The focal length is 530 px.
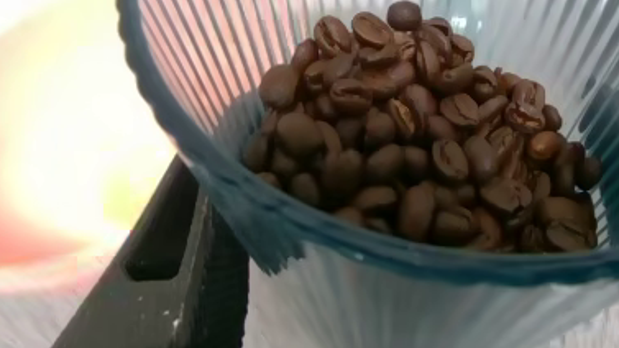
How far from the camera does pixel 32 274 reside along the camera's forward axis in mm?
199

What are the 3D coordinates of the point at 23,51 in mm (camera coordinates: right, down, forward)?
(-133, -58, 265)

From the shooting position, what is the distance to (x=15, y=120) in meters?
0.268

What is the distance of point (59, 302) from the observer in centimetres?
26.7

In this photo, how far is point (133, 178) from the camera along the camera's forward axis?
0.889 feet

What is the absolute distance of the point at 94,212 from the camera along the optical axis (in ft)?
0.870

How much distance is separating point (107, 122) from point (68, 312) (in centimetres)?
9.1

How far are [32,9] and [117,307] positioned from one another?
9.18 inches

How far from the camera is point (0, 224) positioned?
24.2cm

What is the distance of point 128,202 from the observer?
0.265 m

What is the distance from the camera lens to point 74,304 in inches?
10.44

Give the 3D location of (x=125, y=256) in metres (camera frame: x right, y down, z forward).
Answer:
(-0.027, 0.012, 0.084)

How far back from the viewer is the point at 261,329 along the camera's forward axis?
238mm

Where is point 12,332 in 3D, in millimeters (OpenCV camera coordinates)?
(-132, 70, 264)
